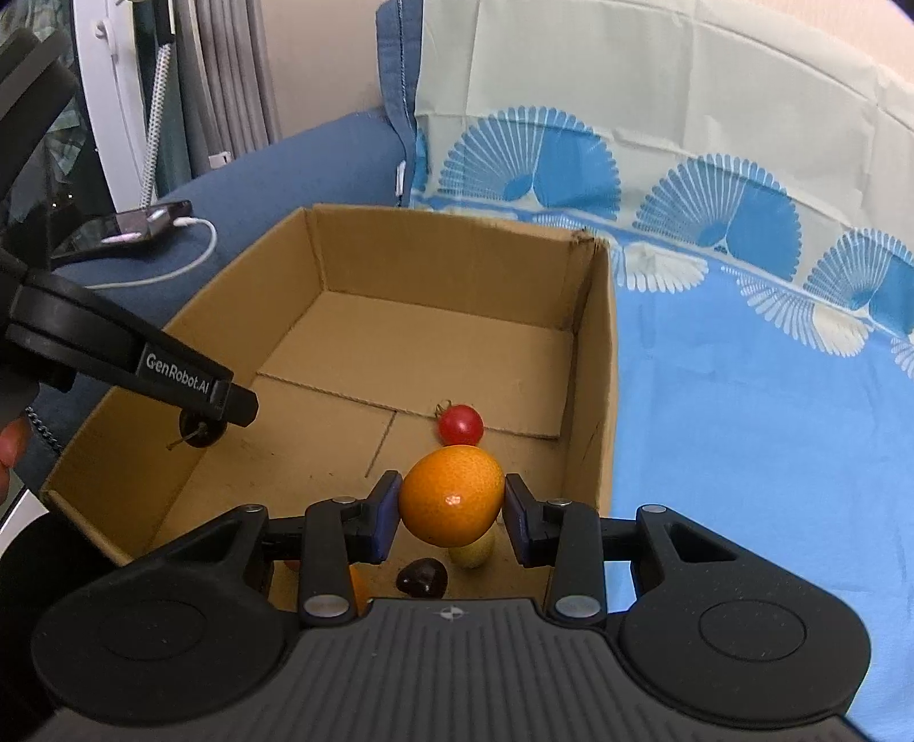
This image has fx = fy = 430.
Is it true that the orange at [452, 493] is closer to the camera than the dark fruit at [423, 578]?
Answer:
Yes
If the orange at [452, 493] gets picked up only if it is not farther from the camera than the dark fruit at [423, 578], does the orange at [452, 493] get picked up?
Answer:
Yes
